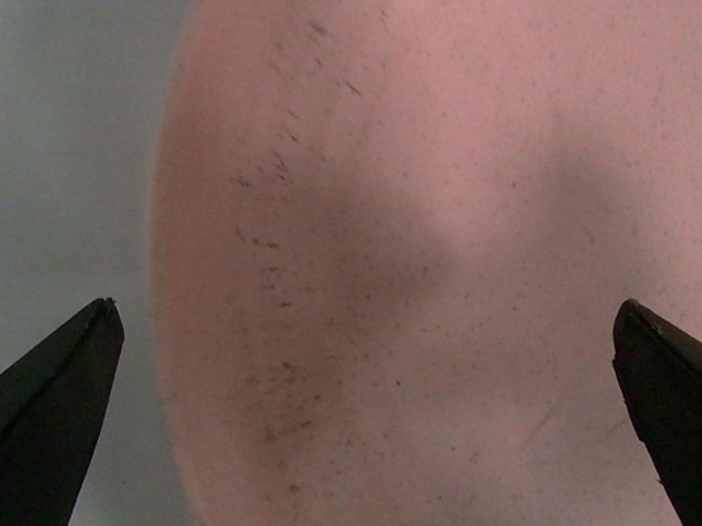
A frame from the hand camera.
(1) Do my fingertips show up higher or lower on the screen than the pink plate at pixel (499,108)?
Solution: lower
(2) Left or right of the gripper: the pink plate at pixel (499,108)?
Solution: right
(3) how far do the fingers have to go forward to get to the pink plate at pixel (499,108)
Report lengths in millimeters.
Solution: 44
